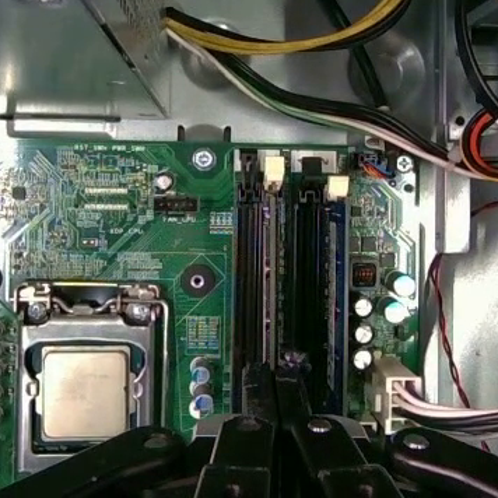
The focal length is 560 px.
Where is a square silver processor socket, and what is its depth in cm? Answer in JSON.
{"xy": [83, 399], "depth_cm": 18.9}
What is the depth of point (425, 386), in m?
0.206
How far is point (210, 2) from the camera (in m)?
0.212
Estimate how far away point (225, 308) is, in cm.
19.8
